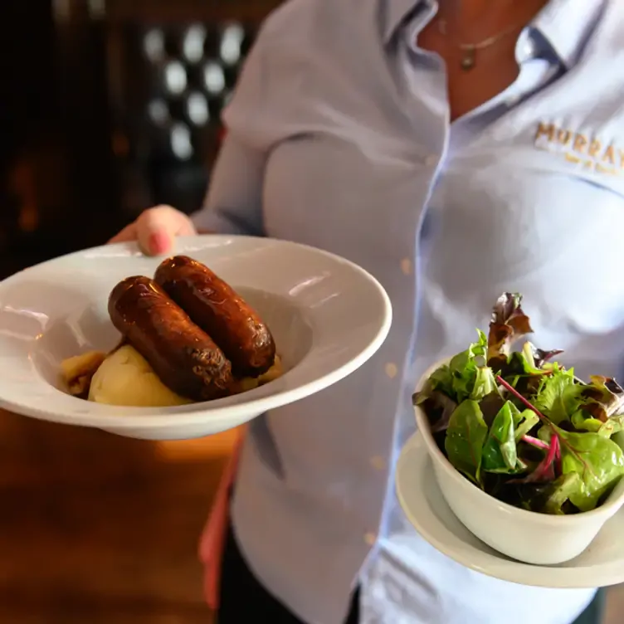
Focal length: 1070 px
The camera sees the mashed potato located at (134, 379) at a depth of 71cm.
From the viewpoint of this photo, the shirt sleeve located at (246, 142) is 96cm away.
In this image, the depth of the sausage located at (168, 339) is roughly 71cm.
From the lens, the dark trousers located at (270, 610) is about 99cm away.
